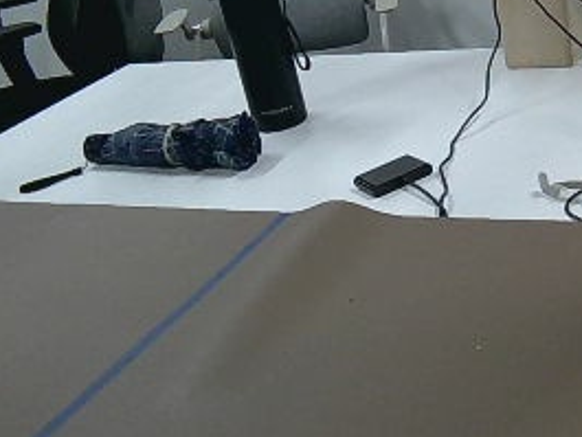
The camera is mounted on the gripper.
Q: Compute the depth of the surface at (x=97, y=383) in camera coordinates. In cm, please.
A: 65.4 cm
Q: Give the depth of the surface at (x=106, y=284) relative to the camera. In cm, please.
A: 78.2 cm
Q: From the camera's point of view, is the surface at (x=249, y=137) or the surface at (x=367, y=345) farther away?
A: the surface at (x=249, y=137)
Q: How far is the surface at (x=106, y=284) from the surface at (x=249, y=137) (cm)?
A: 46.0 cm
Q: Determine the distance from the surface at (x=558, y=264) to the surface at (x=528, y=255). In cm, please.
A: 2.6 cm
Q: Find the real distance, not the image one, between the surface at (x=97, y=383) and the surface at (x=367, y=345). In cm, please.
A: 17.3 cm
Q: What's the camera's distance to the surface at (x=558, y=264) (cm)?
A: 63.8 cm
